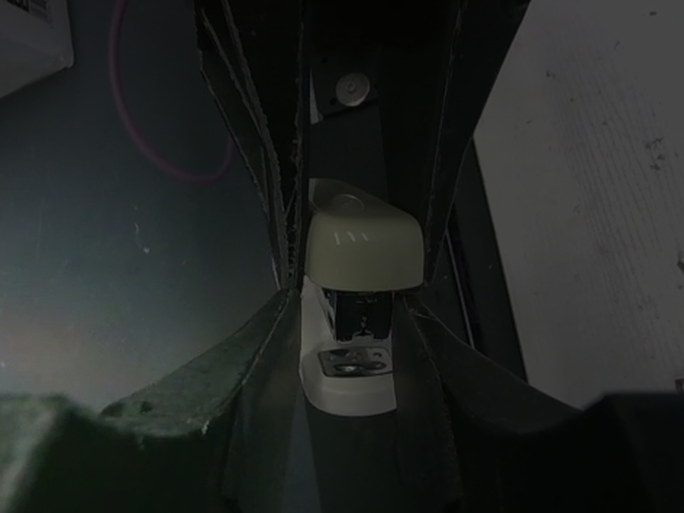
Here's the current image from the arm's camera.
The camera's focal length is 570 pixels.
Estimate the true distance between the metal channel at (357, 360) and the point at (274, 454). 4.7 centimeters
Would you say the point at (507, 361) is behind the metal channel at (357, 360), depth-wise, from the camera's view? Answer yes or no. Yes
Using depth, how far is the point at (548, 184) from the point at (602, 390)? 14.4 centimeters
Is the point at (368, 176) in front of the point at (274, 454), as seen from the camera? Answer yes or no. No
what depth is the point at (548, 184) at 40.1 centimeters
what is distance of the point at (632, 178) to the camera 38.0 centimeters
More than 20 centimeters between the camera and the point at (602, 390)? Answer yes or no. Yes
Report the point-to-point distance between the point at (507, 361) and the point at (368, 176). 17.5 centimeters
